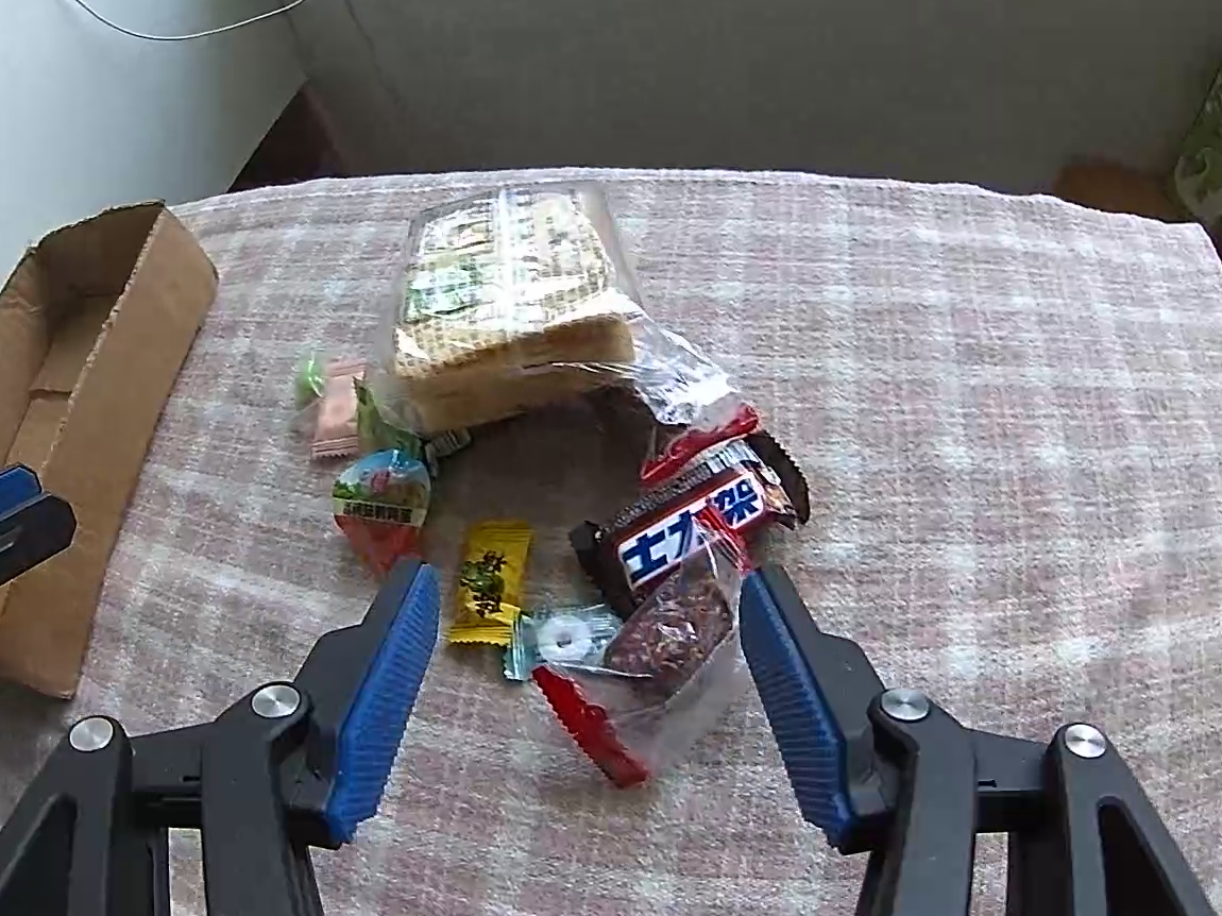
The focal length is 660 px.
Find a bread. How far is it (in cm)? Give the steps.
Location: (515, 310)
Endpoints: (393, 336), (619, 265)
Size in pixels = sqrt((619 - 393)^2 + (336 - 265)^2) = 237 px
Real size: about 7.9 cm
Distance from the camera = focal length * real size / size in pixels = 660 * 7.9 / 237 = 22.0 cm
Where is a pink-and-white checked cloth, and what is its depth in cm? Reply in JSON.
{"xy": [1017, 402], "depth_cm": 22.4}
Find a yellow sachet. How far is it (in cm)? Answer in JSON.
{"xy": [498, 545], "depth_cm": 22.8}
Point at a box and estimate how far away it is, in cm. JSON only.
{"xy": [90, 416], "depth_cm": 23.7}
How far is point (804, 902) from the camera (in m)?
0.153
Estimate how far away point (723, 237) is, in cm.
28.8
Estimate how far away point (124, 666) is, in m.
0.225
